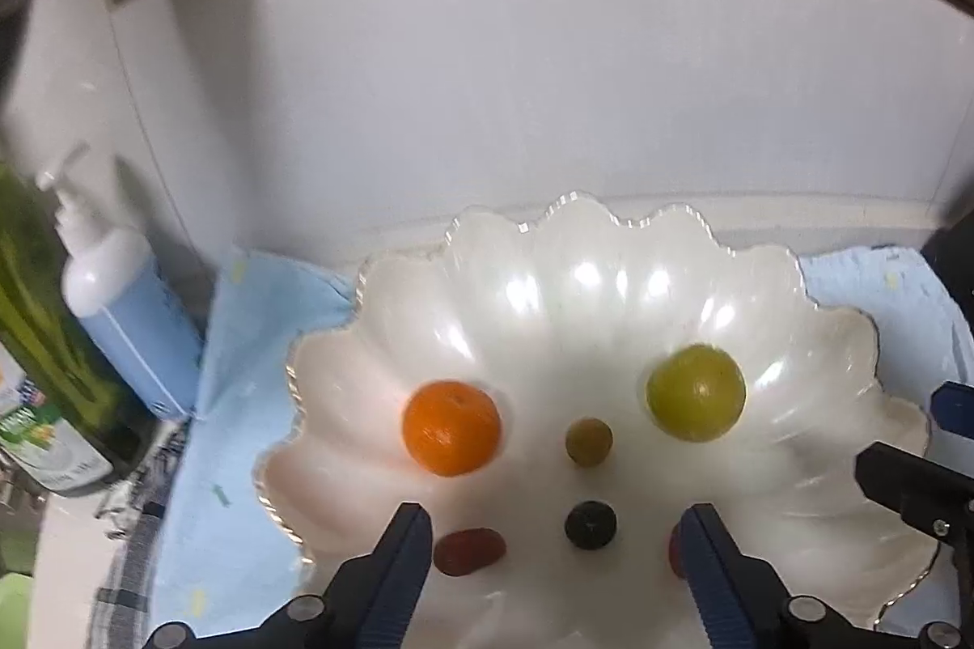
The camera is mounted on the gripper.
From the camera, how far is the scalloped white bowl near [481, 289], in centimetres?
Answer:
26.9
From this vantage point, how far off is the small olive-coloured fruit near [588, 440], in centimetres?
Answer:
22.7
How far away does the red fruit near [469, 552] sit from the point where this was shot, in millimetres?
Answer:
197
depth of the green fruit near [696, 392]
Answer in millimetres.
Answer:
217
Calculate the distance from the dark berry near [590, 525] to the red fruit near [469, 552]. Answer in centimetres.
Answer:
5.2
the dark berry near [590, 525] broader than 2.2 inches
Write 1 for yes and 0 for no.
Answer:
0
